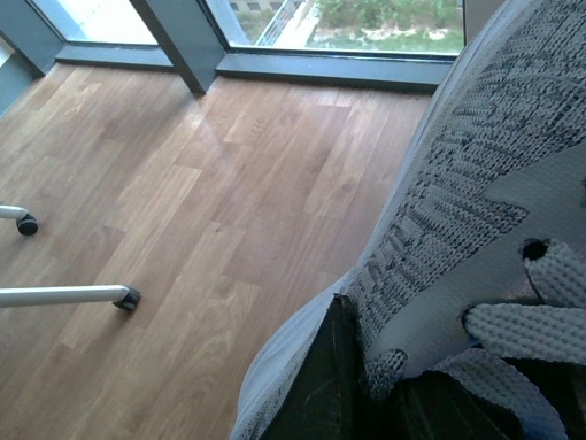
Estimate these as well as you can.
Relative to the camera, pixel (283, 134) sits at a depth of 113.5 centimetres.
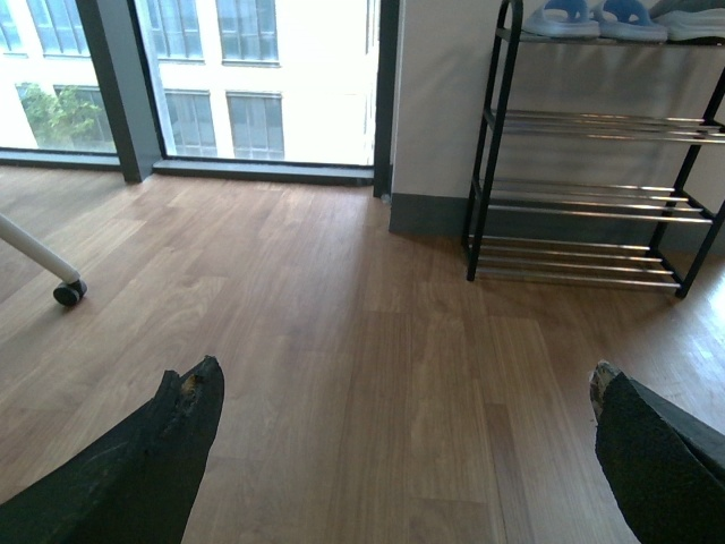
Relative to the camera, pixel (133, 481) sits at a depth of 6.7 centimetres.
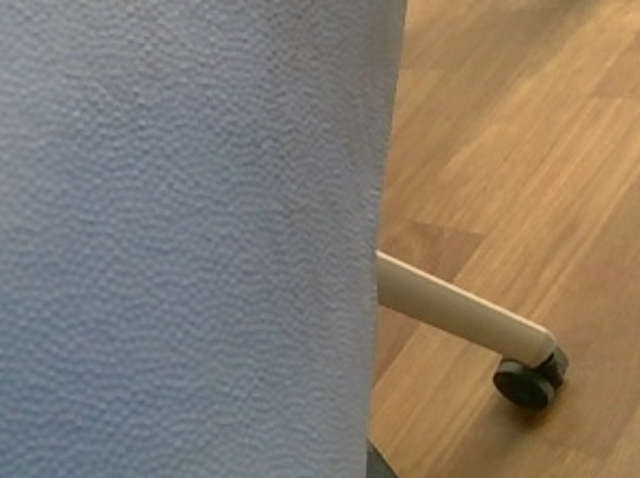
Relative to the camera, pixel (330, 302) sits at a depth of 6.9 centimetres.
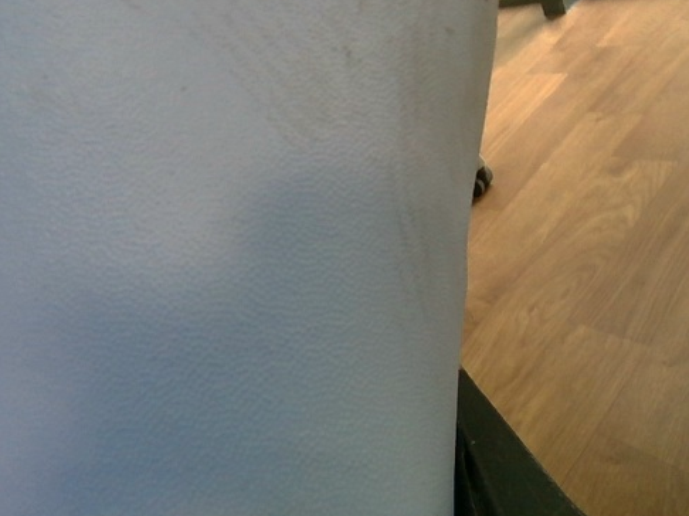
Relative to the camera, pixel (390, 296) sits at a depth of 6.5 centimetres.
